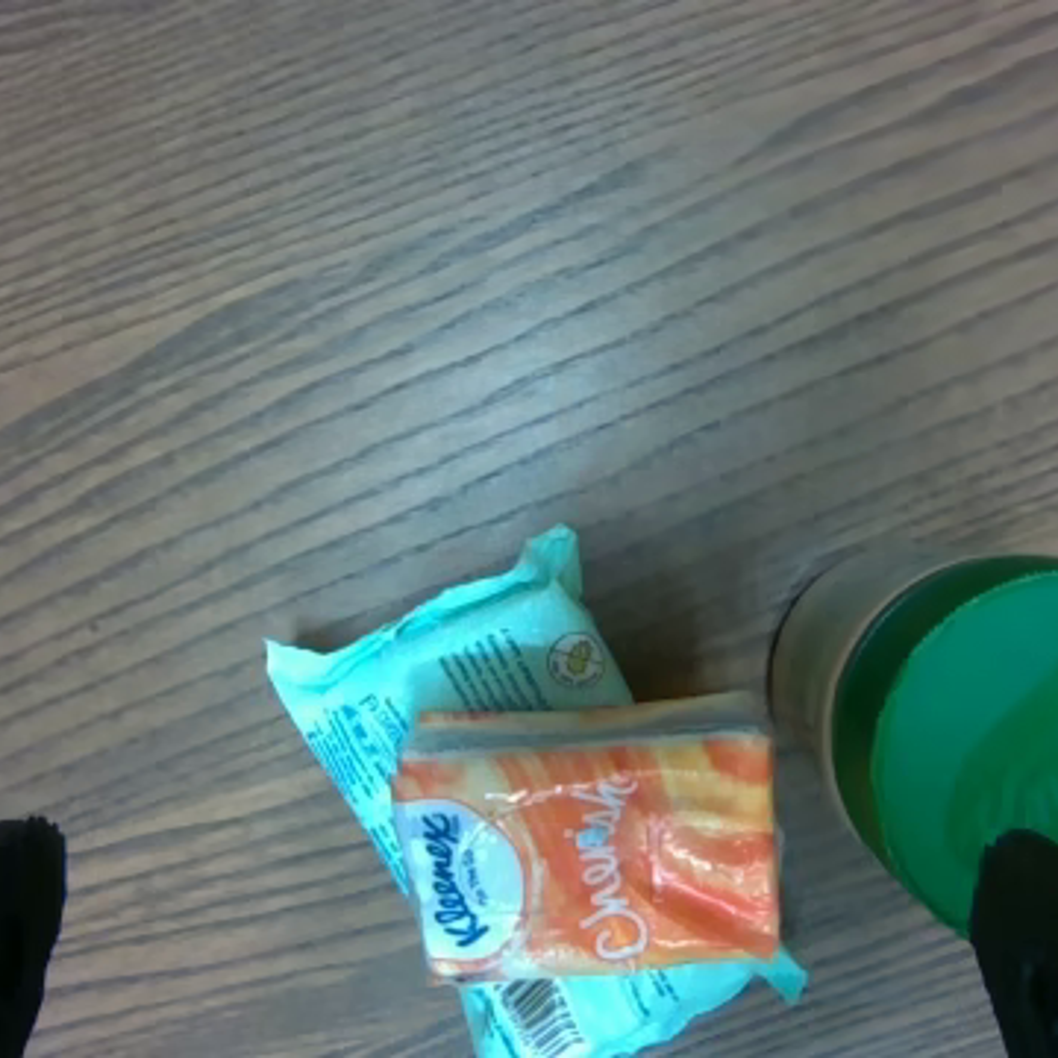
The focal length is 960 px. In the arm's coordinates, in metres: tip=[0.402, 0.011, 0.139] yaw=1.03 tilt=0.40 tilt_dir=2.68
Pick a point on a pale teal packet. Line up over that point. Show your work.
Pale teal packet: at (495, 648)
Going straight down, the gripper lands at: (543, 671)
Error right in the picture: about -0.010 m
Error up in the picture: about 0.005 m
Picture right, in the arm's axes = (cos(yaw), sin(yaw)) = (cos(1.03), sin(1.03)) = (0.515, 0.857)
Picture up, in the arm's axes = (-sin(yaw), cos(yaw)) = (-0.857, 0.515)
Move = error right * picture right + error up * picture up = -0.010 * (0.515, 0.857) + 0.005 * (-0.857, 0.515) = (-0.009, -0.006) m
New position = tip + move = (0.402, 0.011) + (-0.009, -0.006) = (0.393, 0.005) m
Distance to move = sqrt((-0.009)^2 + (-0.006)^2) = 0.011 m
Lined up before moving (within 0.02 m)? 0.011 < 0.02, so yes
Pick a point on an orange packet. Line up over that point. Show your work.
Orange packet: at (580, 818)
Going straight down, the gripper lands at: (543, 671)
Error right in the picture: about 0.008 m
Error up in the picture: about -0.025 m
Picture right, in the arm's axes = (cos(yaw), sin(yaw)) = (cos(1.03), sin(1.03)) = (0.515, 0.857)
Picture up, in the arm's axes = (-sin(yaw), cos(yaw)) = (-0.857, 0.515)
Move = error right * picture right + error up * picture up = 0.008 * (0.515, 0.857) + (-0.025) * (-0.857, 0.515) = (0.026, -0.006) m
New position = tip + move = (0.402, 0.011) + (0.026, -0.006) = (0.428, 0.005) m
Distance to move = sqrt(0.026^2 + (-0.006)^2) = 0.027 m
Lined up before moving (within 0.02 m)? 0.027 >= 0.02, so no
